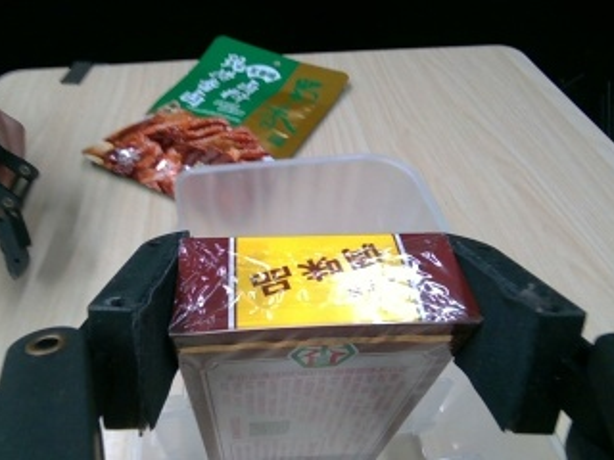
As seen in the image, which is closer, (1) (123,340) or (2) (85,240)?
(1) (123,340)

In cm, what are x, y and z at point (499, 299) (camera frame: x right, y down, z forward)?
(3.4, 1.3, 7.8)

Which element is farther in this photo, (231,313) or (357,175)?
(357,175)

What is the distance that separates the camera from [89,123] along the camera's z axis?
0.386 meters

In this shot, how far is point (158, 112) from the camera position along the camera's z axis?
389mm

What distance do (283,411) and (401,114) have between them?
368 mm

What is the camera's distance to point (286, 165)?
221mm

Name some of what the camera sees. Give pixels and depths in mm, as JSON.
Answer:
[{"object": "yellow-red box", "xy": [323, 288], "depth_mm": 81}]

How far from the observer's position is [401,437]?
0.706 ft

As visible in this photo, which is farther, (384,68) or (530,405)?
(384,68)

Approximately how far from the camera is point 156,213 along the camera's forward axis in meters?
0.314

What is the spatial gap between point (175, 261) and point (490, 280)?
6.0 cm

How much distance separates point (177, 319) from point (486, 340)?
0.058 meters

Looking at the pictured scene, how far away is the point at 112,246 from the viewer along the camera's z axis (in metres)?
0.290

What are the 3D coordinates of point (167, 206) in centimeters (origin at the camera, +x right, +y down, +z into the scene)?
(-10.9, -1.9, 31.9)

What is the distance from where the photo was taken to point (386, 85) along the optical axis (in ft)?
1.483

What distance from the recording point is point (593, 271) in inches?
11.86

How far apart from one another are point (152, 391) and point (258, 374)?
0.074 ft
